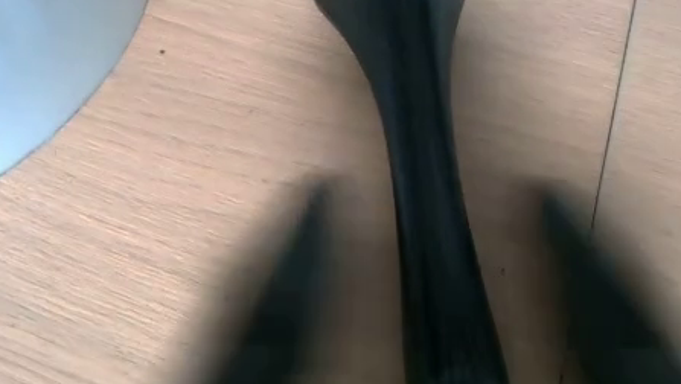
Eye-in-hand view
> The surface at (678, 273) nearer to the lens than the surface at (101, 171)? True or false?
True.
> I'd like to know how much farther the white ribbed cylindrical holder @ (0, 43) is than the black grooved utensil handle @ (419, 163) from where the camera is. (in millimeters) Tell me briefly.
21 mm behind.
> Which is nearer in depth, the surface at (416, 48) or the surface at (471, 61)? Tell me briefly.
The surface at (416, 48) is closer to the camera.
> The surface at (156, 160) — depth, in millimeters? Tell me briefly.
It's roughly 147 mm from the lens.
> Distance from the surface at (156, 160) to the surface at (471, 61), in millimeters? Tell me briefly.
~96 mm
